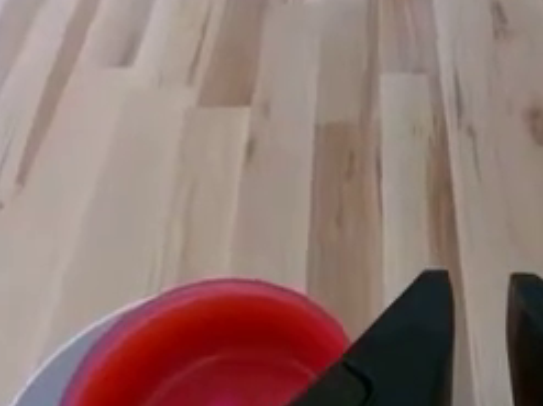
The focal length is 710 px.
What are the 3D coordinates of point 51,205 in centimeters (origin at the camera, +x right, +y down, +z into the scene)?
(-13.1, 0.1, 47.2)

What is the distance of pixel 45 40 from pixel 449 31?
31.1 centimetres

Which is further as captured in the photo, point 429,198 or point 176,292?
point 429,198

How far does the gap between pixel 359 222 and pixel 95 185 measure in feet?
0.558

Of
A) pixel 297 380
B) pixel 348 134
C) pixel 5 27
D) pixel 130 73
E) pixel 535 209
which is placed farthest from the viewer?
pixel 5 27

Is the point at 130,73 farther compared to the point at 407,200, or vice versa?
the point at 130,73

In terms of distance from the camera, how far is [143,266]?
43.1 cm

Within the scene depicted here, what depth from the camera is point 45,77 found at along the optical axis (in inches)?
21.94

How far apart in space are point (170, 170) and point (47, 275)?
9.7 cm

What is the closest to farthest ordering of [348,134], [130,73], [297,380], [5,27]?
[297,380]
[348,134]
[130,73]
[5,27]

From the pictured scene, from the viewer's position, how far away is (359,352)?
3.05 inches

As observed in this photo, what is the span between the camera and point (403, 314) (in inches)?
3.44

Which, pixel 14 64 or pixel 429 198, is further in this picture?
pixel 14 64

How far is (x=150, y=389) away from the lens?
32.3 cm

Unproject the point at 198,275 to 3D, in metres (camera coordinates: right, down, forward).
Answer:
(-0.038, 0.041, 0.420)

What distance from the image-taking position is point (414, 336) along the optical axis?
3.14 inches

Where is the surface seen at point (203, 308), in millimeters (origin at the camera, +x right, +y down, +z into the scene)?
(-28, 46, 323)

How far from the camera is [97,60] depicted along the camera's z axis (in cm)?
56.4

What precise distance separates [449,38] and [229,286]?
0.304m

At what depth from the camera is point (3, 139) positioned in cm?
51.9

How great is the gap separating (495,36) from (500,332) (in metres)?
0.261

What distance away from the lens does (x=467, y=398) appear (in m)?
0.345

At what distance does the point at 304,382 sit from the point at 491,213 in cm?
16.9
